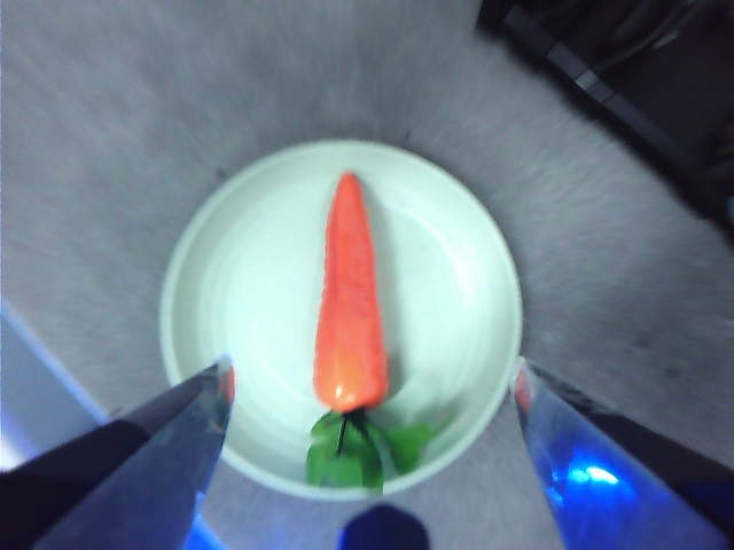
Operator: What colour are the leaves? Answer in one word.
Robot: Green
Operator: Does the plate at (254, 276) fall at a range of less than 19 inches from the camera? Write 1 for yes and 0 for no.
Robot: 1
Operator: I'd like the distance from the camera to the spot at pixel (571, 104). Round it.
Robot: About 13 inches.
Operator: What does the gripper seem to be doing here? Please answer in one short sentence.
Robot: It seems to be picking up a carrot from a plate or placing it there.
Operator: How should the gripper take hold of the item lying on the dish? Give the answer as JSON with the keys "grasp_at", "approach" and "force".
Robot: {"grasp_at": "middle of the long body, across its narrow width", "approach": "straight down from above", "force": "gentle but firm"}
